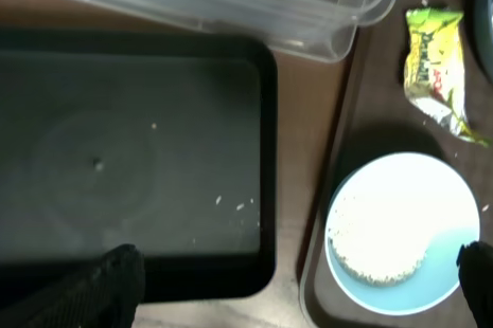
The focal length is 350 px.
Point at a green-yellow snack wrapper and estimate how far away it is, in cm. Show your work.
Position in the image: (435, 64)
Edge pixels: (424, 8), (450, 132)
Size in pixels = √((450 - 424)² + (132 - 8)²) = 127 px
Actual size ≈ 10.4 cm
Distance = focal length · actual size / size in pixels = 350 · 10.4 / 127 = 28.7 cm
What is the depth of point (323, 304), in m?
0.291
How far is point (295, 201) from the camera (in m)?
0.285
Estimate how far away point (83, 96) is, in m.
0.257
